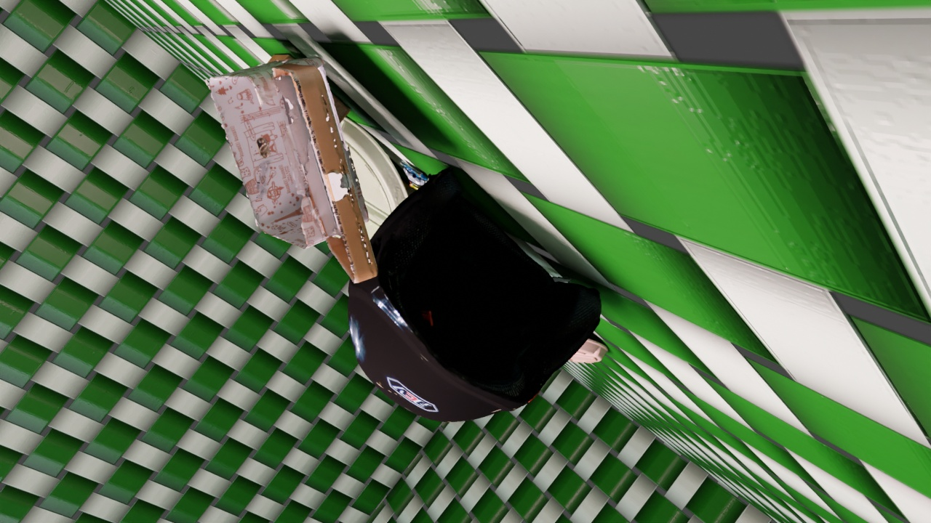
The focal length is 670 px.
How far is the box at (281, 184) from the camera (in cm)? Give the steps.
Opposite edges: (274, 60), (355, 283)
True size ≈ 22.4 cm
Size in pixels = √((355 − 274)² + (283 − 60)²) = 237 px
Depth = focal length × true size / size in pixels = 670 × 22.4 / 237 = 63.3 cm
